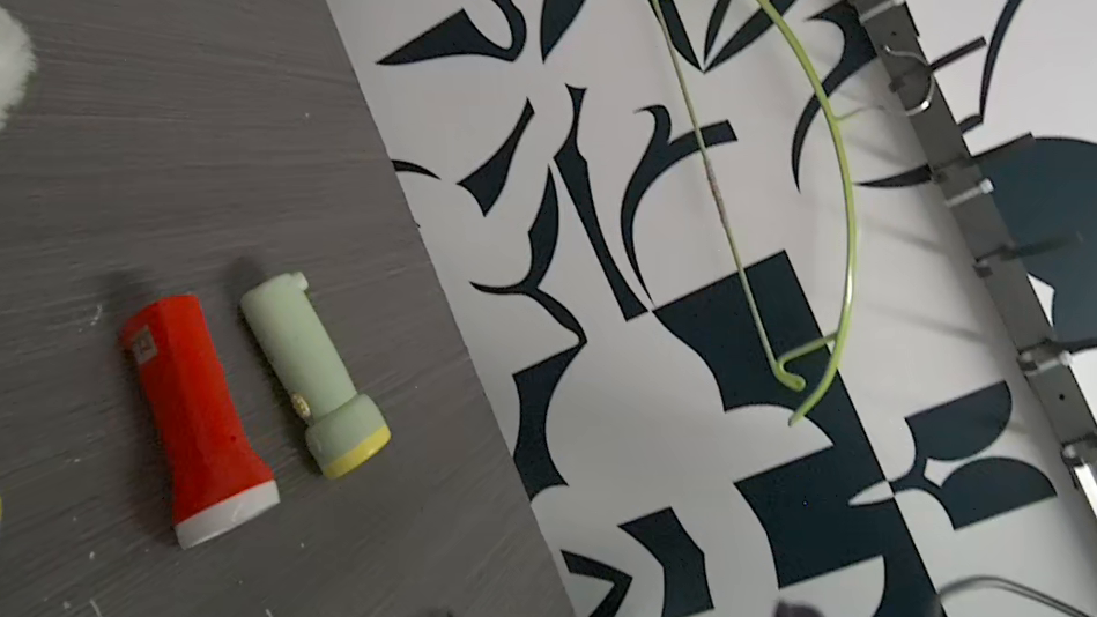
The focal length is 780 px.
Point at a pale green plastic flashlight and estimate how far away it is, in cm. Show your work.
Pixel: (346, 429)
Opposite edges: (263, 281), (362, 462)
Size in pixels = √((362 − 263)² + (462 − 281)²) = 206 px
Actual size ≈ 12.3 cm
Distance from the camera = focal length × actual size / size in pixels = 780 × 12.3 / 206 = 46.6 cm
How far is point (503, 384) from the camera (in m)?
0.793
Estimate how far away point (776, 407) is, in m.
0.712
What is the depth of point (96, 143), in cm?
45.1
